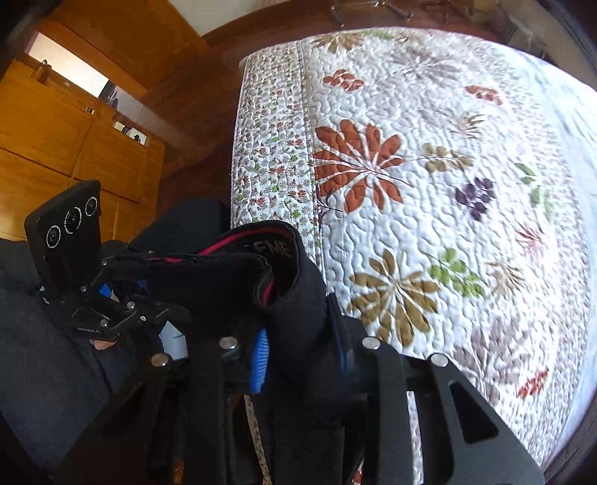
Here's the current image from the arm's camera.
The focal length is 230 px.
Operator: Would you say the spot at x=444, y=202 is behind the spot at x=177, y=152, depth-wise, from the camera's view? Write 1 for yes and 0 for no.
Robot: 0
Operator: Give the depth of the spot at x=198, y=243 relative to the camera. Answer in a sentence.
Robot: In camera coordinates, the spot at x=198, y=243 has a depth of 40.5 cm.
Operator: Say whether the spot at x=273, y=316 is located less than 5 cm from the camera that shot this. Write 1 for yes and 0 for no.
Robot: 0
Operator: How far from the camera would you say the spot at x=309, y=77 is? Use a full sentence.
Robot: The camera's distance to the spot at x=309, y=77 comes out to 39.1 cm.
Operator: how far is the spot at x=119, y=166 from the spot at x=356, y=307 in real life
Answer in a sentence.
Robot: A straight line from the spot at x=356, y=307 to the spot at x=119, y=166 would be 129.4 cm long.
Operator: What is the depth value of the spot at x=356, y=307? Answer in a sentence.
Robot: The z-distance from the camera to the spot at x=356, y=307 is 31.4 cm.
